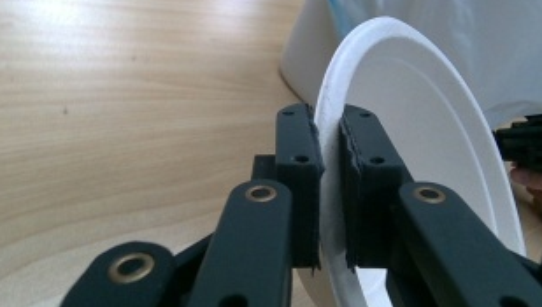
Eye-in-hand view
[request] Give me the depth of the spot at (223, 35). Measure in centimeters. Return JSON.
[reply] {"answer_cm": 37.7}
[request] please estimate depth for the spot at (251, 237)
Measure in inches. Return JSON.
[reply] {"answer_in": 2.5}
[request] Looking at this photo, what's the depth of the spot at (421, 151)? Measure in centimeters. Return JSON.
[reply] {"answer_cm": 21.0}
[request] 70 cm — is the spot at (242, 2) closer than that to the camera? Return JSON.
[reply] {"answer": true}
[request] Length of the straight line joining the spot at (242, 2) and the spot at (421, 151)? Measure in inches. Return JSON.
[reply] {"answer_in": 12.4}
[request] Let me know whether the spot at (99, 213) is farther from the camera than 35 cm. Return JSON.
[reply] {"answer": false}
